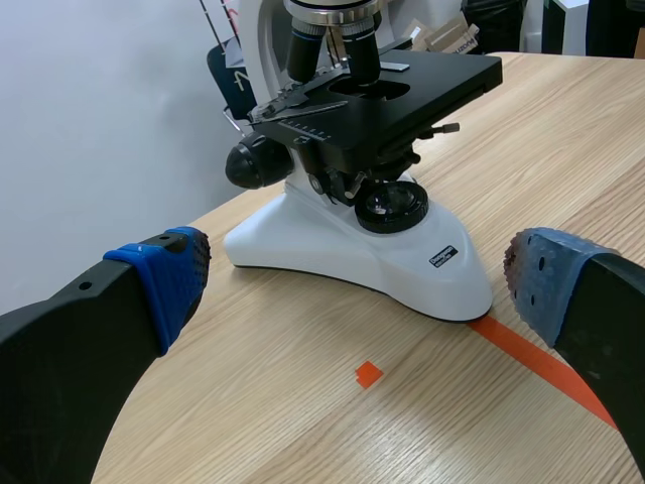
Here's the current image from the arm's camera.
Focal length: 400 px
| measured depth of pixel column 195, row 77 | 1.33 m |
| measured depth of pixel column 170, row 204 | 1.38 m |
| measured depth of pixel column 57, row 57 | 1.04 m |
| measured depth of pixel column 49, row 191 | 1.11 m |
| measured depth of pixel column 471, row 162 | 0.51 m |
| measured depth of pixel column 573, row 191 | 0.42 m |
